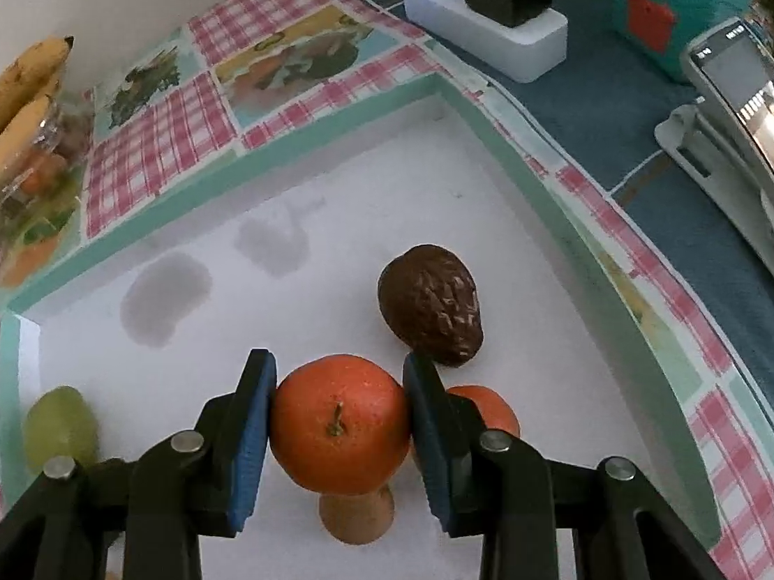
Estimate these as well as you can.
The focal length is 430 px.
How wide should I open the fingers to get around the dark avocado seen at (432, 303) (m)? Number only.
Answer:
0.034
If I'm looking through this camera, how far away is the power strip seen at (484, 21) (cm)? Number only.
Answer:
21.6
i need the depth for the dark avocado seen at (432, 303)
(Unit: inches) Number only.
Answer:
5.6
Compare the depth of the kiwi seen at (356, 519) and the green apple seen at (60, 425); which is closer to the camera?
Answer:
kiwi
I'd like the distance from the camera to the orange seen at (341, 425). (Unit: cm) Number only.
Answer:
9.5
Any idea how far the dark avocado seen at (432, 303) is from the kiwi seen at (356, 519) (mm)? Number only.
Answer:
78
